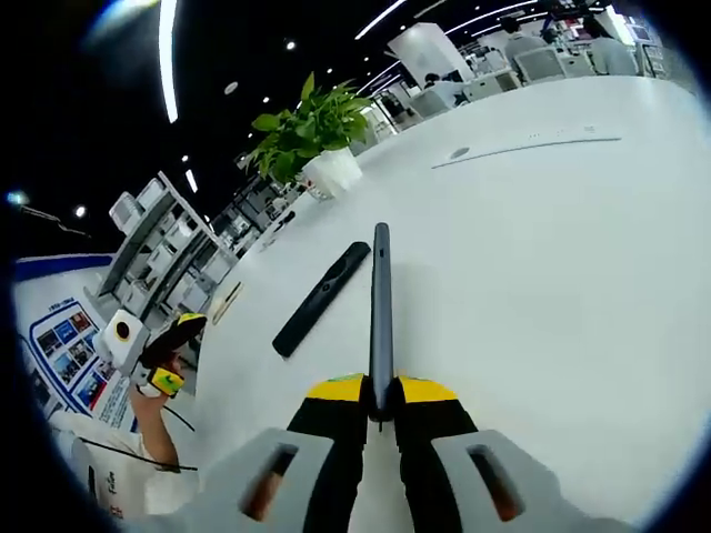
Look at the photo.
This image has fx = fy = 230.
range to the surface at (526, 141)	0.22 m
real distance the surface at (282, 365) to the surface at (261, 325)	0.14 m
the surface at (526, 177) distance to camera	0.18 m
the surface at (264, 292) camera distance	0.43 m
